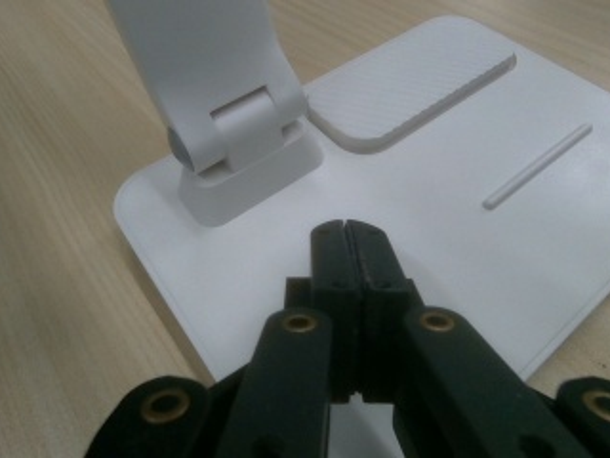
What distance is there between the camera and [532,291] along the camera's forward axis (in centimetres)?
11.2

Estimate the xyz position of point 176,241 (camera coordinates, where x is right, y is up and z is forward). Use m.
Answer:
(-0.039, -0.004, 0.125)

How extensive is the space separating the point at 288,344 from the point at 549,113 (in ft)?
0.453

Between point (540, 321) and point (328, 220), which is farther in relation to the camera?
point (328, 220)

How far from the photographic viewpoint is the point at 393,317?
0.075 meters

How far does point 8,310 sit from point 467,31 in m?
0.201

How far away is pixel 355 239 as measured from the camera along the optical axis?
0.305ft

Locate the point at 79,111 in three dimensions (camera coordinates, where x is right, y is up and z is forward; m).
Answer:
(-0.105, 0.054, 0.192)

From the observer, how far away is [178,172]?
5.46 inches

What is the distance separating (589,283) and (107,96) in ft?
0.681

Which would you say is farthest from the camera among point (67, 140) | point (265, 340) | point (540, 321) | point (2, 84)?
point (2, 84)

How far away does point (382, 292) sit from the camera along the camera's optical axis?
7.5cm

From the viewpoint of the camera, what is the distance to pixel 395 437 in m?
0.081

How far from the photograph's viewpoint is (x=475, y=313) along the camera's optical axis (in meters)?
0.109

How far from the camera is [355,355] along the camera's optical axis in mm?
76

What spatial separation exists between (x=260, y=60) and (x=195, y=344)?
0.255ft

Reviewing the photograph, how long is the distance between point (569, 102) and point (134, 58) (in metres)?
0.148

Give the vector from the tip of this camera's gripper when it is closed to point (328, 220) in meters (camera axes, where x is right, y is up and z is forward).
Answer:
(-0.002, 0.009, 0.015)

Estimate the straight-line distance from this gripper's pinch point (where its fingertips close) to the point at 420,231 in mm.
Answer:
28

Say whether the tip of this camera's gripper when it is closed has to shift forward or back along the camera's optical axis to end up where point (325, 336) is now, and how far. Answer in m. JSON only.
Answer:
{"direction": "back", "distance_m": 0.047}

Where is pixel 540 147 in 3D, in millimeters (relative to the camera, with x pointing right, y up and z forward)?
(80, 28, 140)

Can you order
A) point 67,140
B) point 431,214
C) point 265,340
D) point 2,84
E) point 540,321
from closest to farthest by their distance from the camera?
1. point 265,340
2. point 540,321
3. point 431,214
4. point 67,140
5. point 2,84

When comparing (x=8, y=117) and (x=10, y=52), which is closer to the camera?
(x=8, y=117)

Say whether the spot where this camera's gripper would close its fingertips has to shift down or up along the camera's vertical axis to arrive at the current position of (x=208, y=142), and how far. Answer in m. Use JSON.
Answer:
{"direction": "up", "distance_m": 0.030}

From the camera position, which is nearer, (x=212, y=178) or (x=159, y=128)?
(x=212, y=178)

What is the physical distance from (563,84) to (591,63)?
0.052 m

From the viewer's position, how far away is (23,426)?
4.40 inches
